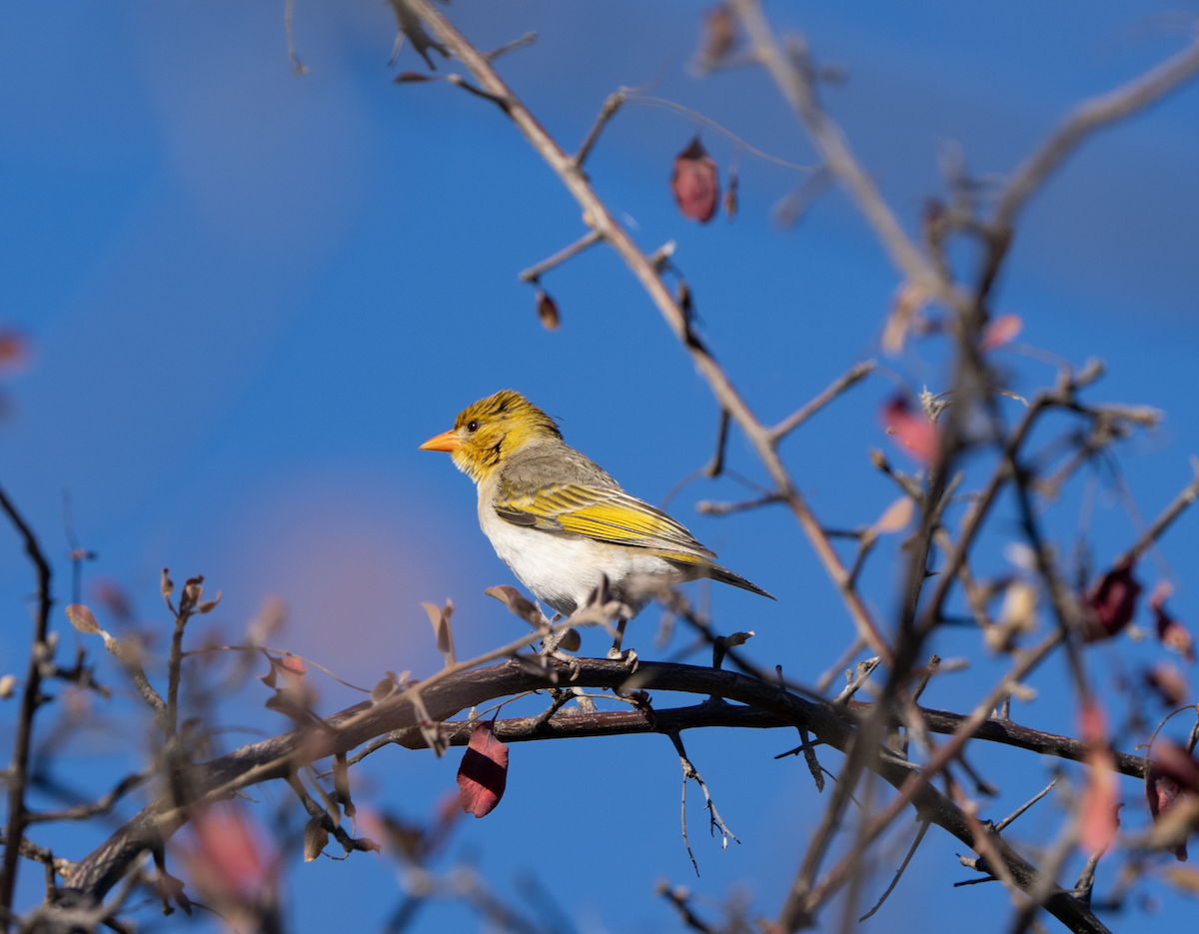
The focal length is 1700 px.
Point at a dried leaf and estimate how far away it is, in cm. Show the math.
Position in the image: (1163, 801)
Endpoints: (1151, 762), (1181, 861)
Apparent span = √((1181 − 1151)² + (861 − 762)²) = 103 px
Actual span ≈ 3.8 cm
Depth = focal length × actual span / apparent span = 1700 × 3.8 / 103 = 62.7 cm
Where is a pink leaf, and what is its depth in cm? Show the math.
Position in the image: (1098, 785)
Endpoints: (1095, 704), (1099, 851)
Apparent span = √((1099 − 1095)² + (851 − 704)²) = 147 px
Actual span ≈ 4.2 cm
Depth = focal length × actual span / apparent span = 1700 × 4.2 / 147 = 48.6 cm
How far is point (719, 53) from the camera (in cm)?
54.8
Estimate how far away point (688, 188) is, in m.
0.649
